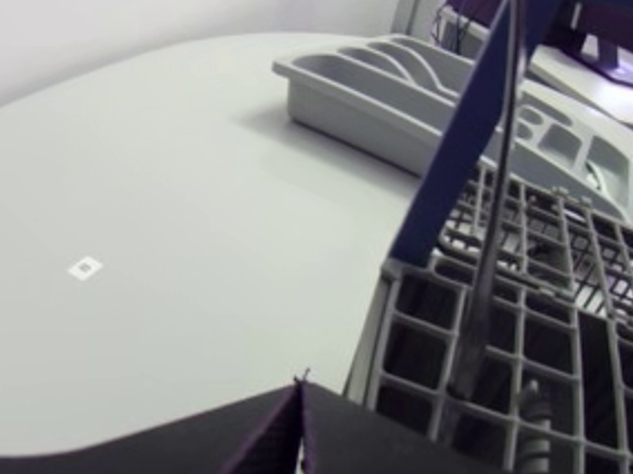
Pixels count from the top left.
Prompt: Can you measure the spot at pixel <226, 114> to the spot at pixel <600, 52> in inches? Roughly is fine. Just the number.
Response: 50

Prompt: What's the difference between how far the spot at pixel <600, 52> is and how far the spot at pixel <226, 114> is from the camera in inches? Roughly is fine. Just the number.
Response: 31

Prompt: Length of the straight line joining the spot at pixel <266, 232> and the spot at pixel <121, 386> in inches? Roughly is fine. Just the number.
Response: 6

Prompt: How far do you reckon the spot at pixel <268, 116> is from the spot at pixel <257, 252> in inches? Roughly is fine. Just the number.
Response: 8

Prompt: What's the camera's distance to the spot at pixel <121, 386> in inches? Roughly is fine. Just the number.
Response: 9

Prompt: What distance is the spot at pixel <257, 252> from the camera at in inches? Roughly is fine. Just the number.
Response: 13

